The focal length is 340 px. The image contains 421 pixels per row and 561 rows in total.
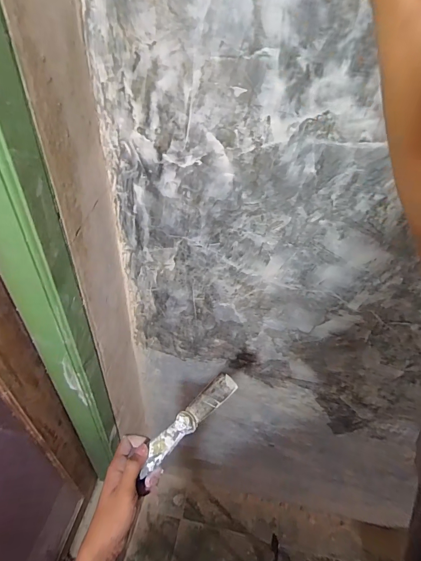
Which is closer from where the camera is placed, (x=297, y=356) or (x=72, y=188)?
(x=72, y=188)

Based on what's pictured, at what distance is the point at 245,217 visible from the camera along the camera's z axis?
51.1 cm

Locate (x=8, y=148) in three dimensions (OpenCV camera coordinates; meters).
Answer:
(-0.186, -0.121, 0.306)

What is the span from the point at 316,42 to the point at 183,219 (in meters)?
0.28

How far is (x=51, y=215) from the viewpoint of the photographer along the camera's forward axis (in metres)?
0.39

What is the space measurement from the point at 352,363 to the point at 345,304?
0.18 meters

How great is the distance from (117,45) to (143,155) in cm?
12.9

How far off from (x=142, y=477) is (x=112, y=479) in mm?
39

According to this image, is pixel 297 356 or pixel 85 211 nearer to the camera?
pixel 85 211

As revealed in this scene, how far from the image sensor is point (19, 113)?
0.31 meters

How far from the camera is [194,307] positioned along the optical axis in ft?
2.25

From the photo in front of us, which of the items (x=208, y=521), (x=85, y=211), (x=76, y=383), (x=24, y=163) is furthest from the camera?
(x=208, y=521)

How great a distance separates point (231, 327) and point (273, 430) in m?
0.51

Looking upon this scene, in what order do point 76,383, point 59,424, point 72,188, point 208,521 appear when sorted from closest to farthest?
point 72,188, point 76,383, point 59,424, point 208,521

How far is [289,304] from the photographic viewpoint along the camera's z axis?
62.8cm

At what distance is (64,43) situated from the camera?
13.68 inches

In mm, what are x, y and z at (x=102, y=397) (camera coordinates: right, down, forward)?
(-225, 245, 701)

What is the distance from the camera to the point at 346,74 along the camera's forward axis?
0.36 m

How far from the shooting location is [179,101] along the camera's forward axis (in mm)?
411

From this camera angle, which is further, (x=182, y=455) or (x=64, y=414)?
(x=182, y=455)

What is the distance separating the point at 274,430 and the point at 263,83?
0.95 metres

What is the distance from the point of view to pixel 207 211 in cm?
51.6

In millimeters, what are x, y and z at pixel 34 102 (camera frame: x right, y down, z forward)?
(-170, -172, 322)
